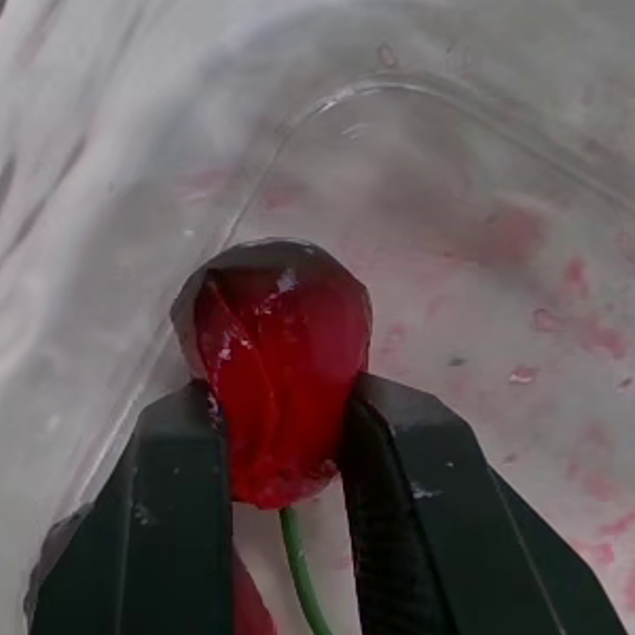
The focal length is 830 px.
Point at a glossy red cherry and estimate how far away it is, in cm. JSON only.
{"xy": [271, 316], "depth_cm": 9.2}
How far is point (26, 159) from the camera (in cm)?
10.2
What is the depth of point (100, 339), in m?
0.106
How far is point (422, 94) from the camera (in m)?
0.107
